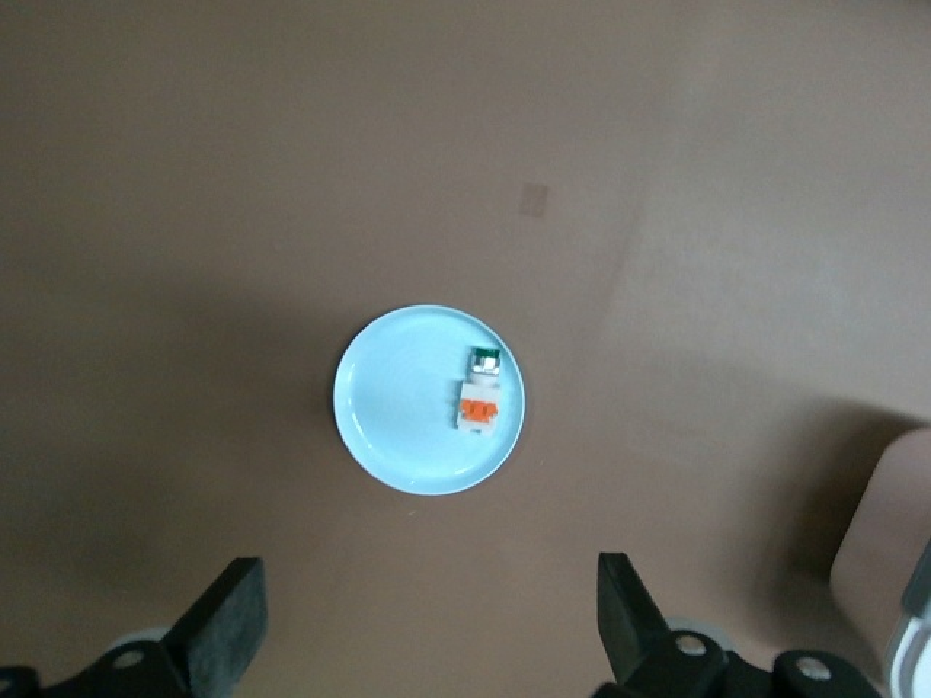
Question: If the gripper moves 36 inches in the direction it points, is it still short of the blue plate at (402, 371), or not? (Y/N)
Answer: N

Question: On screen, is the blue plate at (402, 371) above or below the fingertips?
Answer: above

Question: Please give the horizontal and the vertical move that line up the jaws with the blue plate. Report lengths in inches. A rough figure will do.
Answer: 2 to the left, then 0 up

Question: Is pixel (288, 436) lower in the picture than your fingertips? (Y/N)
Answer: N

